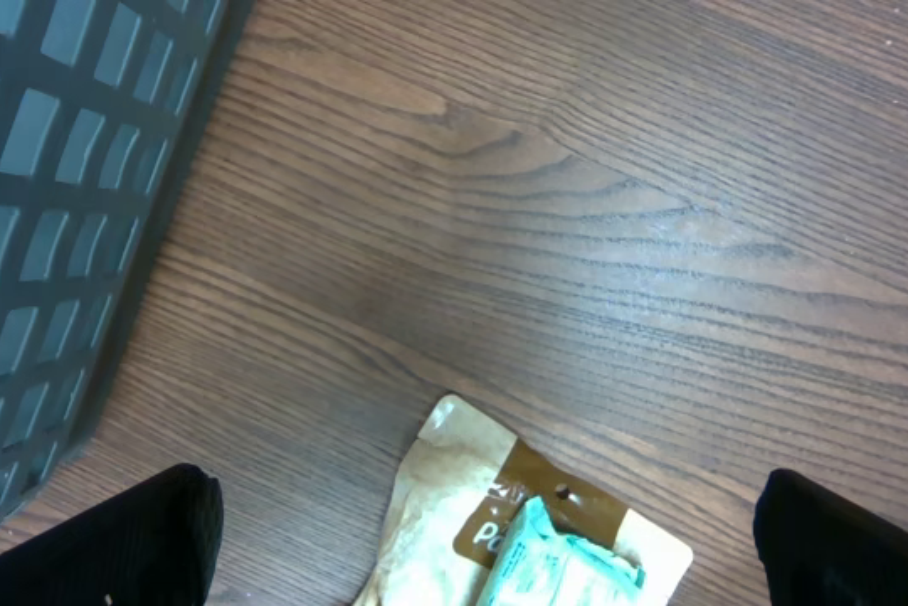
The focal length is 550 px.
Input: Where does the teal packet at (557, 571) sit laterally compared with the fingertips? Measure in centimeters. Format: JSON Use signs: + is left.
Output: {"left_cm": -3.7}
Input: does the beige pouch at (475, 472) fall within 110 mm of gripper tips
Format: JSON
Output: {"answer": false}
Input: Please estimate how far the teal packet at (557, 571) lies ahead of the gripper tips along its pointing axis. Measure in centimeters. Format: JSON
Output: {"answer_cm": 9.9}
